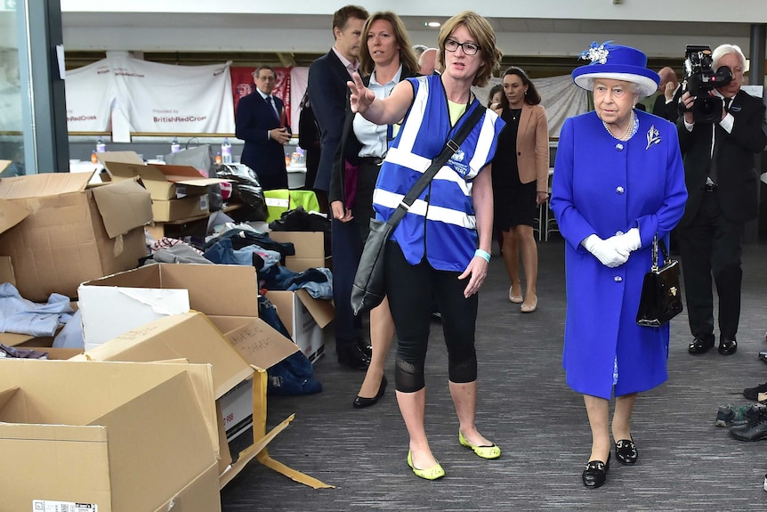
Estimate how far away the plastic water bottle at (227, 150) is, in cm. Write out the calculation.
Edge pixels: (225, 138), (227, 163)
Real span: about 25.6 cm
Span in the image = sqrt((227 - 225)^2 + (163 - 138)^2) = 25 px
Focal length: about 770 px
Depth = focal length * real span / span in the image = 770 * 25.6 / 25 = 788.5 cm
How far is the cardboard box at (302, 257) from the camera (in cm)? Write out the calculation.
Edge pixels: (268, 234), (324, 234)
Real span: about 28.5 cm
Span in the image = 324 - 268 = 56 px
Depth = focal length * real span / span in the image = 770 * 28.5 / 56 = 391.9 cm
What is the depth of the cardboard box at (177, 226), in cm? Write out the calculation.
Edge pixels: (145, 227), (209, 219)
Real span: about 33.3 cm
Span in the image = sqrt((209 - 145)^2 + (227 - 219)^2) = 64 px
Depth = focal length * real span / span in the image = 770 * 33.3 / 64 = 400.6 cm
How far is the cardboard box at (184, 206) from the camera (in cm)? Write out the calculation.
Edge pixels: (152, 212), (209, 206)
Real span: about 29.0 cm
Span in the image = sqrt((209 - 152)^2 + (212 - 206)^2) = 57 px
Depth = focal length * real span / span in the image = 770 * 29.0 / 57 = 391.8 cm
